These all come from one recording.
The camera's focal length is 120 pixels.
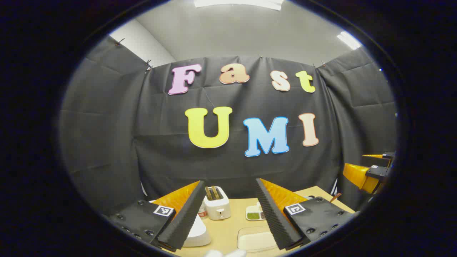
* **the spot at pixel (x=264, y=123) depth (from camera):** 87 centimeters
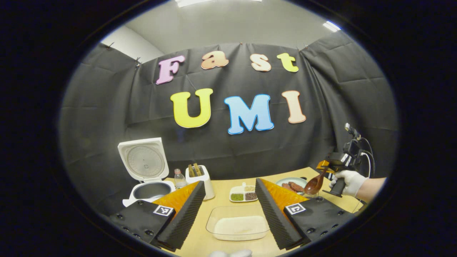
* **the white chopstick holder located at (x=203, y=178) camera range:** 57 centimeters
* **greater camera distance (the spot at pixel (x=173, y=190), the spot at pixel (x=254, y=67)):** the spot at pixel (x=254, y=67)
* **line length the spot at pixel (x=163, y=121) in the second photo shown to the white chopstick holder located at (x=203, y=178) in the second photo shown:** 64 centimeters
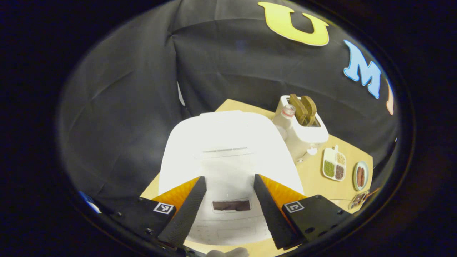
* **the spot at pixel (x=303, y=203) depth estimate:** 6 centimeters
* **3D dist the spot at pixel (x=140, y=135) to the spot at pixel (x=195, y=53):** 67 centimeters
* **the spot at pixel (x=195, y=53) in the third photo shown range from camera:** 50 centimeters
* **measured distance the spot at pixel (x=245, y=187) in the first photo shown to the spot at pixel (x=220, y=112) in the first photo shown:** 73 centimeters
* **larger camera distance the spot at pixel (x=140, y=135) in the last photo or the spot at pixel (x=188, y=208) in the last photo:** the spot at pixel (x=140, y=135) in the last photo
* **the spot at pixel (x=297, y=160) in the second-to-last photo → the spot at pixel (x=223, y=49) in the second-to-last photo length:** 143 centimeters
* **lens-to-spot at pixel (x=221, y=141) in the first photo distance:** 85 centimeters
